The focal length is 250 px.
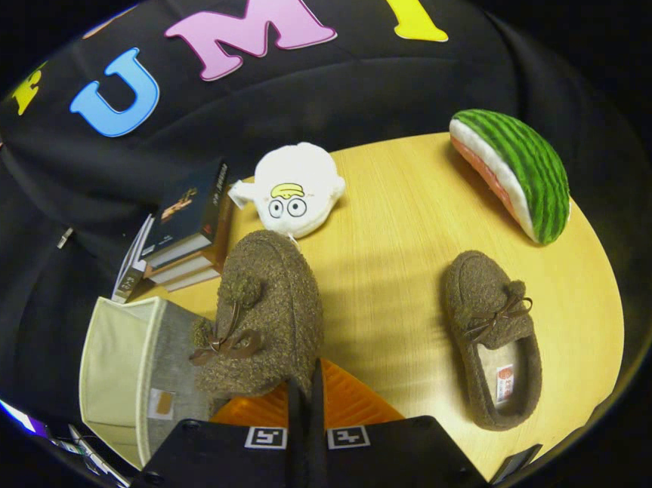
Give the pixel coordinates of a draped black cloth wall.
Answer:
(46, 230)

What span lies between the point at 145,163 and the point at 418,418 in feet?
2.893

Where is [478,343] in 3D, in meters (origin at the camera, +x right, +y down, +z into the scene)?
(0.140, 0.098, 0.175)

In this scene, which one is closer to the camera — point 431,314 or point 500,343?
point 500,343

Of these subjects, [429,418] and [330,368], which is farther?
[330,368]

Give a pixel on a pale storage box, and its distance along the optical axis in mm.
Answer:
(118, 373), 228 mm

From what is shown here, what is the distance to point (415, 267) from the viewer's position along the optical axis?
0.322 meters

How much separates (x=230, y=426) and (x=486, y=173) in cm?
42.0

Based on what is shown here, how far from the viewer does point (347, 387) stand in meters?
0.101

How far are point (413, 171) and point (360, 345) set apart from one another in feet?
1.229

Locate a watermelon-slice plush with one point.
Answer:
(514, 173)

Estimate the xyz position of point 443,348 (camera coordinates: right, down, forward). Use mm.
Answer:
(139, 135, 239)

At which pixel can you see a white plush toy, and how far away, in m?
(294, 188), 0.366 m

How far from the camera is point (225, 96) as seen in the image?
1.600ft

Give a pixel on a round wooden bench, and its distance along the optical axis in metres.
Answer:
[409,230], 0.365 metres

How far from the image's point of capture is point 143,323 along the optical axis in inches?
12.39

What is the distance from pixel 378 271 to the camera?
0.338 m

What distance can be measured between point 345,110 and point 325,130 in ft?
0.278

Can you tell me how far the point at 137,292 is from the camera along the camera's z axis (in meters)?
0.510

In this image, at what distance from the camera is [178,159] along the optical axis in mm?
614

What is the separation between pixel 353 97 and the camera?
525 millimetres
